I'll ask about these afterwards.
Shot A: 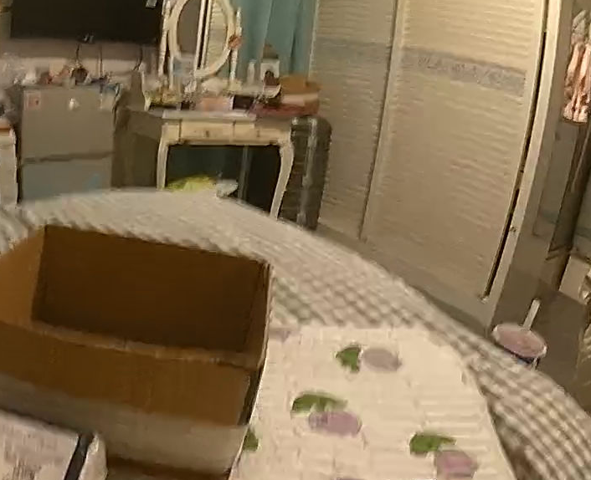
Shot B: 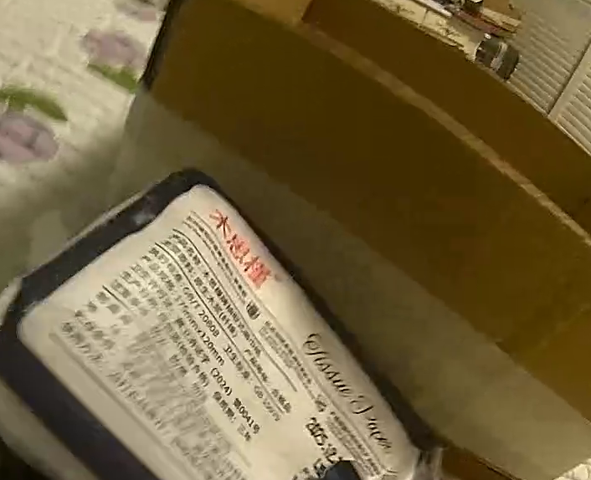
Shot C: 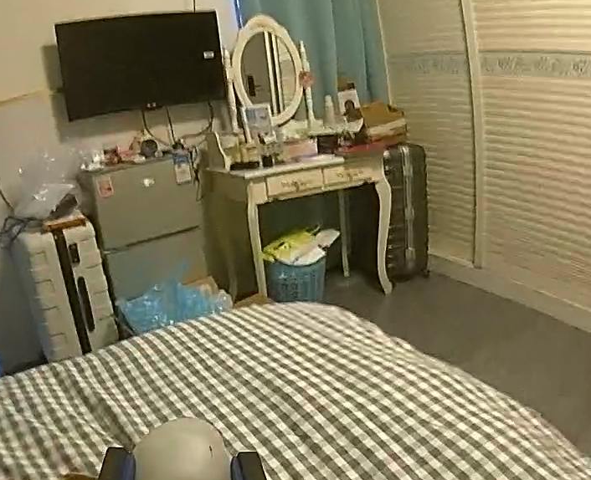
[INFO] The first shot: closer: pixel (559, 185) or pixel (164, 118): Pixel (164, 118).
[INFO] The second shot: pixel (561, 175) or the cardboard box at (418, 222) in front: The cardboard box at (418, 222).
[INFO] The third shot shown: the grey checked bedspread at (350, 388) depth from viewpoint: 0.59m.
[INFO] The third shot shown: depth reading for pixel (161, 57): 2.10m.
